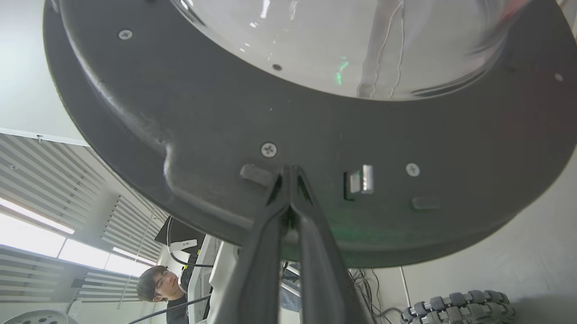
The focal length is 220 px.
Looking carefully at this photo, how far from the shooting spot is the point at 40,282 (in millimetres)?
2134

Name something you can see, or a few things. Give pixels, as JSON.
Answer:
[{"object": "latch", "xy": [361, 178]}]
